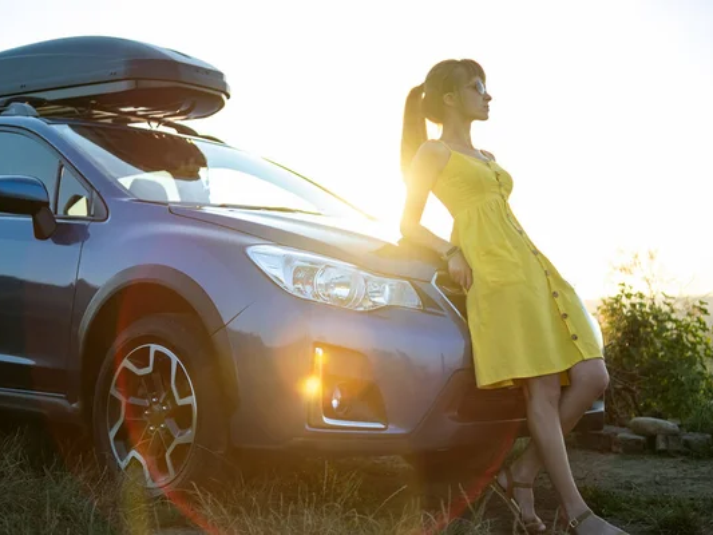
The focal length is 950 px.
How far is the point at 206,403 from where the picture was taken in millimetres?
3482

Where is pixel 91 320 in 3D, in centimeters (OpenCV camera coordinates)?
(-110, 22, 392)

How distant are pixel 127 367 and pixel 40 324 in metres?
0.62

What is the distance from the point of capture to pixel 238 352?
3.43m

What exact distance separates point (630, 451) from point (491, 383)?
8.44 ft

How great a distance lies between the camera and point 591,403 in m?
3.74

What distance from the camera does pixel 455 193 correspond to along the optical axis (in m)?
3.95

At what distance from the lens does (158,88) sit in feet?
16.1

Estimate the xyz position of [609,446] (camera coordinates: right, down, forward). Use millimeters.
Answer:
(1534, 1084, 5746)

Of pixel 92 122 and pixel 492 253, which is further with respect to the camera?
pixel 92 122

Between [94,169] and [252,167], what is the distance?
101 cm

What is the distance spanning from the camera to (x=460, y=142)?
4.08 meters

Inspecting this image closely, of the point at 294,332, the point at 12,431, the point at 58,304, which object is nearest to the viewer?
the point at 294,332

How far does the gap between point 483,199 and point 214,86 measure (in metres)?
1.97

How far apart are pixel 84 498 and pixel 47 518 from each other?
30 centimetres

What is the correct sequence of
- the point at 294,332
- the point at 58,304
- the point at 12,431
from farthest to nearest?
1. the point at 12,431
2. the point at 58,304
3. the point at 294,332

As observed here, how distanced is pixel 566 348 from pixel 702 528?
83 cm

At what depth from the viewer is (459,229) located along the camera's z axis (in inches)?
153

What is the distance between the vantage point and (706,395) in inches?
259

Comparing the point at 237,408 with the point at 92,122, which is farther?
the point at 92,122

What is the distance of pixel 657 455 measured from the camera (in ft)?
18.2

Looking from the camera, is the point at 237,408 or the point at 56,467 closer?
the point at 237,408

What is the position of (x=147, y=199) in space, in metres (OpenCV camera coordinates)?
(-0.88, -0.29, 4.00)
